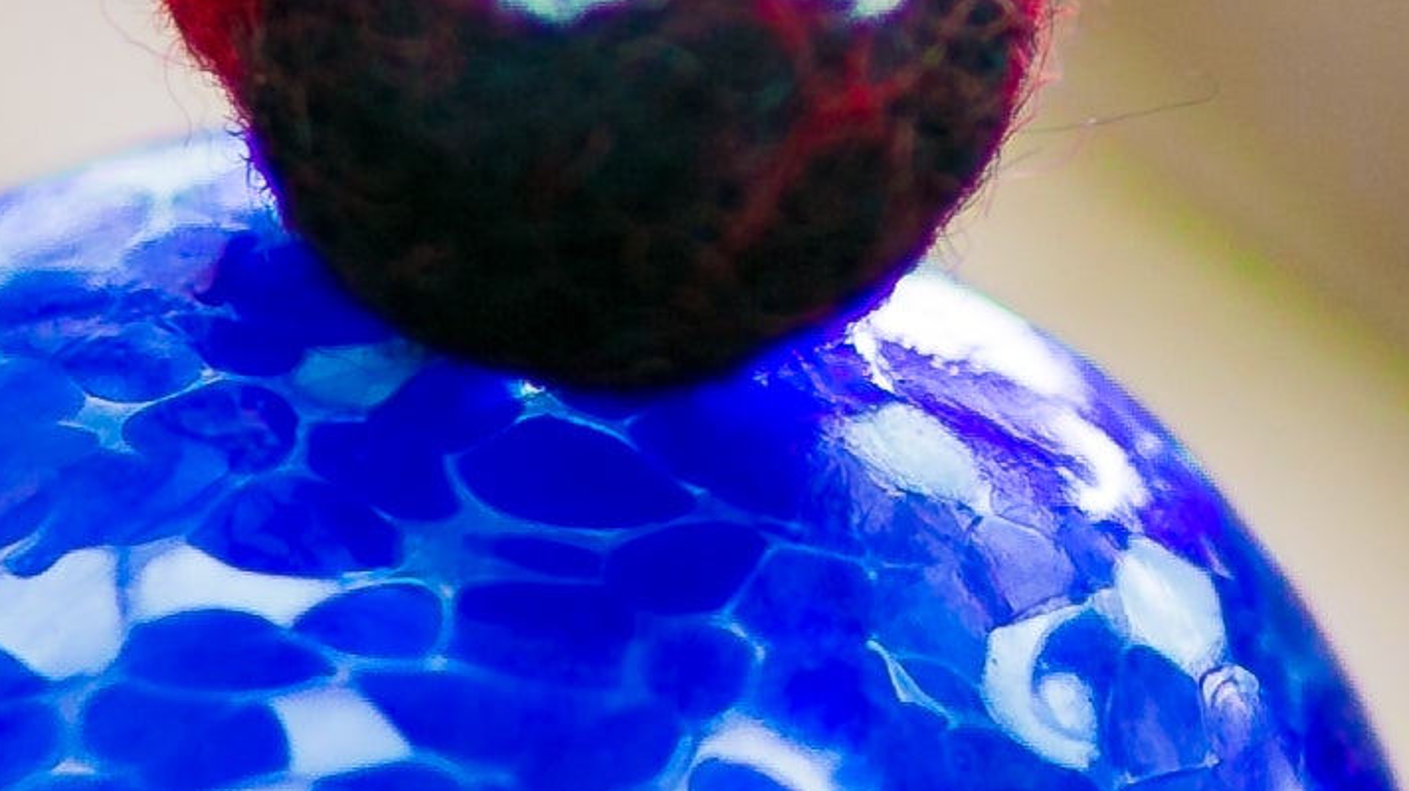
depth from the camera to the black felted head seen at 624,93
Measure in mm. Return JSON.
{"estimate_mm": 159}

